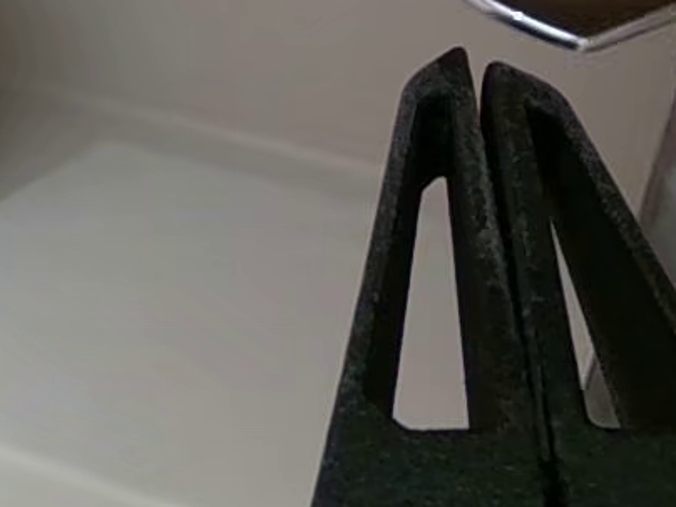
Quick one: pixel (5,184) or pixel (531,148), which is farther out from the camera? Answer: Pixel (5,184)
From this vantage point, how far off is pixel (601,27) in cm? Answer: 11.0 cm
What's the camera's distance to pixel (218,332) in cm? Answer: 28.4 cm
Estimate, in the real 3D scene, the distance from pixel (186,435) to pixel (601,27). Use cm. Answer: 18.0 cm
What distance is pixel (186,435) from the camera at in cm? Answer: 26.5 cm
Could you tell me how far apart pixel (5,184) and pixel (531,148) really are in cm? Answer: 24.3 cm
